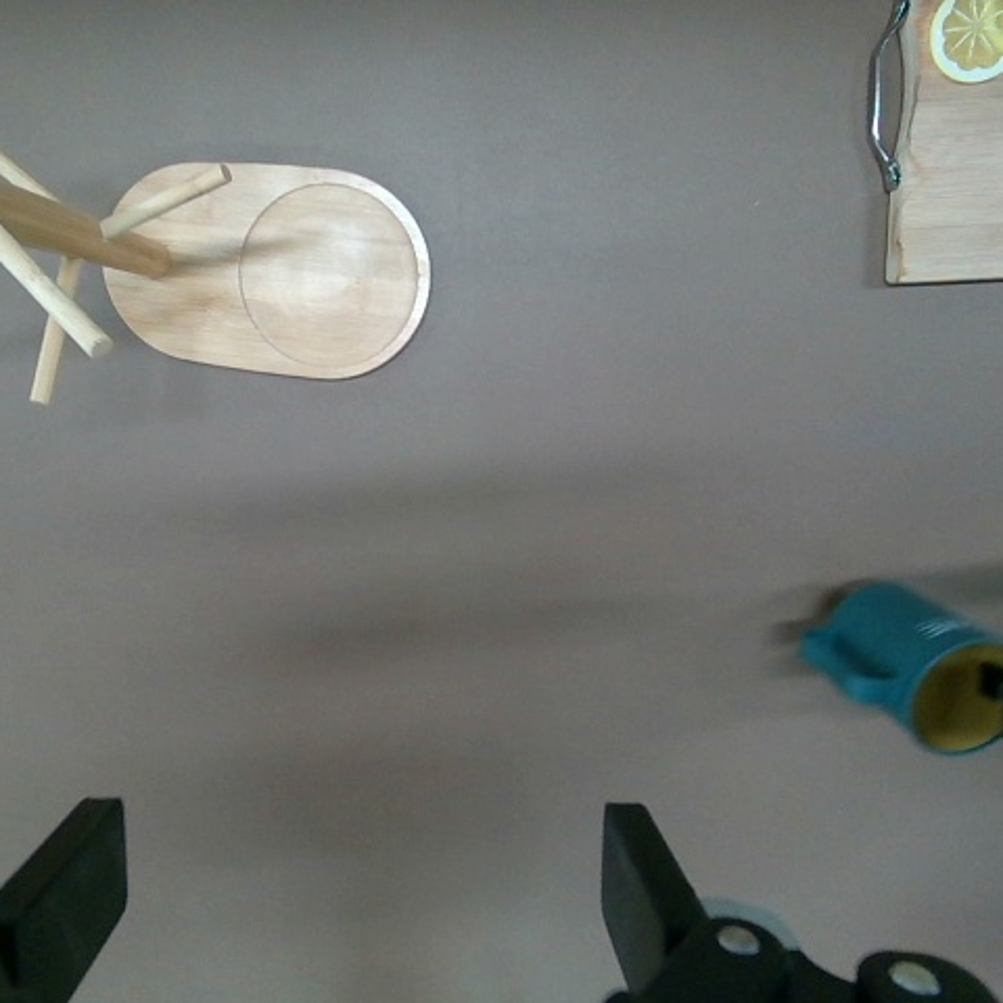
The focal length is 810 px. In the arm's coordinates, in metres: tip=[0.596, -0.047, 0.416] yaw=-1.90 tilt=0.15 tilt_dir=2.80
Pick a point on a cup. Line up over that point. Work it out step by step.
Cup: pixel (905, 657)
Going straight down, the gripper lands at: (403, 459)
Offset right in the picture ≈ 0.299 m
Offset up in the picture ≈ -0.106 m
Picture right, in the arm's axes = (cos(yaw), sin(yaw)) = (cos(-1.90), sin(-1.90)) = (-0.323, -0.946)
Picture up, in the arm's axes = (-sin(yaw), cos(yaw)) = (0.946, -0.323)
Move = offset right * picture right + offset up * picture up = 0.299 * (-0.323, -0.946) + (-0.106) * (0.946, -0.323) = (-0.197, -0.249) m
Goal = tip + move = (0.596, -0.047) + (-0.197, -0.249) = (0.399, -0.296) m
Distance to move = sqrt((-0.197)^2 + (-0.249)^2) = 0.318 m
Lined up to begin with (within 0.02 m)? 0.318 >= 0.02, so no
